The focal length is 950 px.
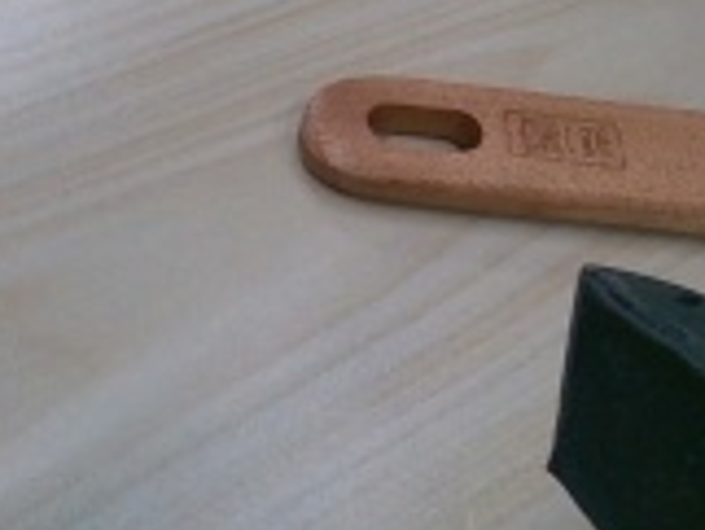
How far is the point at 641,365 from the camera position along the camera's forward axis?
0.09 meters

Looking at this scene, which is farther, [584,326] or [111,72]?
[111,72]

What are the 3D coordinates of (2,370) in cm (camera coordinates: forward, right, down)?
(13.4, -5.2, 1.6)

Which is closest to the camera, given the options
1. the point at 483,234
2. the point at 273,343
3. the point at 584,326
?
the point at 584,326

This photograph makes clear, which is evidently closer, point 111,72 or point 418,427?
point 418,427

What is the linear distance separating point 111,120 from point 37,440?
62mm

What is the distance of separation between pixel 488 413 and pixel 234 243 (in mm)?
47

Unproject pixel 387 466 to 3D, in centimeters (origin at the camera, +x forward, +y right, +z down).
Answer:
(14.1, 0.4, 2.9)

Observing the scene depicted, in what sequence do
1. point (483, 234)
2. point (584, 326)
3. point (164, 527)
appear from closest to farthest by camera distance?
point (584, 326) < point (164, 527) < point (483, 234)

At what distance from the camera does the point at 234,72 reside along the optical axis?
178 millimetres

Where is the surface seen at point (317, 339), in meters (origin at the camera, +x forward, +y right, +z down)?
(0.150, -0.006, 0.012)

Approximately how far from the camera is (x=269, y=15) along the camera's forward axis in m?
0.19

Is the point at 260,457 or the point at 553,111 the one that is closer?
the point at 260,457

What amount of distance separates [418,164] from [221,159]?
0.03 meters

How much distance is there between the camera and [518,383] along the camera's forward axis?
15.4cm

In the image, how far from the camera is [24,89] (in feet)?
0.54

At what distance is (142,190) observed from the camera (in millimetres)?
158

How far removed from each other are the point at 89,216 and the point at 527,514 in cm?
8.1

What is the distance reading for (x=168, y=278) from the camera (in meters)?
0.15

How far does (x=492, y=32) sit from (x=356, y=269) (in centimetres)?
6.7

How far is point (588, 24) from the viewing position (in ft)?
0.68

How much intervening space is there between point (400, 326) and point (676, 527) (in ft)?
0.23

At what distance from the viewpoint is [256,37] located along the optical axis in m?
0.18
